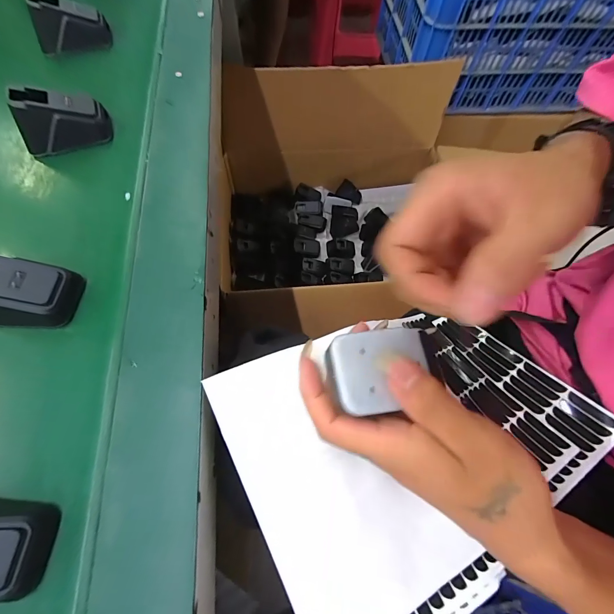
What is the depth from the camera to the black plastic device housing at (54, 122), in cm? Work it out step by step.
Opposite edges: (14, 122), (112, 122)
Physical span across the view ≈ 8.3 cm
Span in pixels = 112 - 14 = 98 px
Focal length ≈ 330 px
Distance = focal length · physical span / span in pixels = 330 · 8.3 / 98 = 27.9 cm
